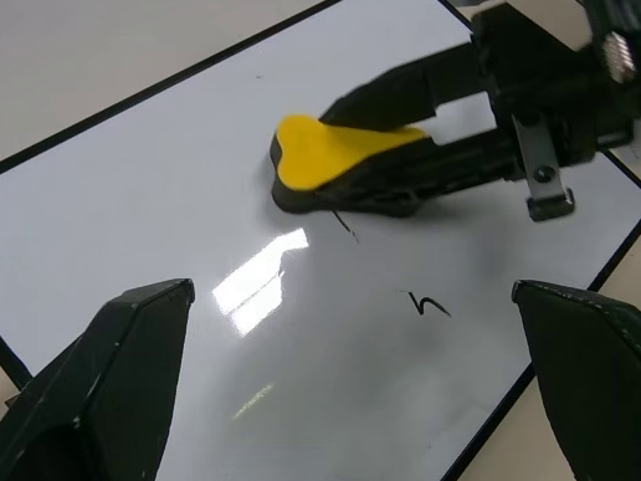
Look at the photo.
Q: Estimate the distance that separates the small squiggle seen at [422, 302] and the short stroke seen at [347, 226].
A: 42 millimetres
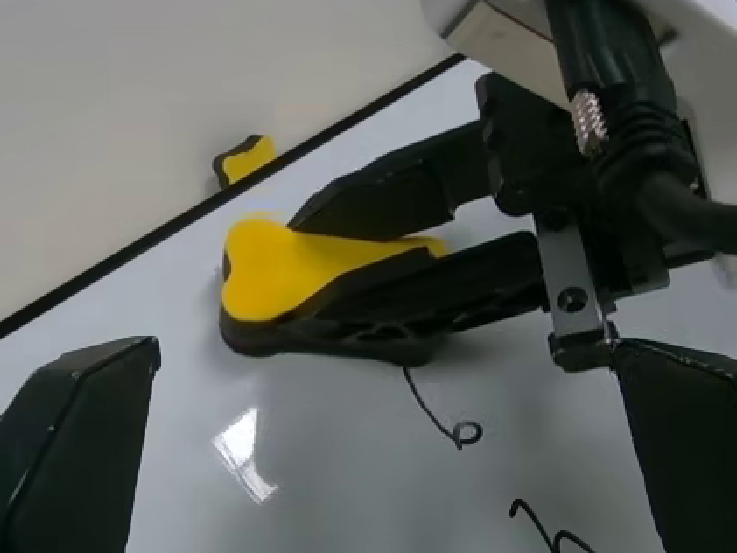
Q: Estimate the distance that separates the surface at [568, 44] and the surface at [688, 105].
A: 34 millimetres
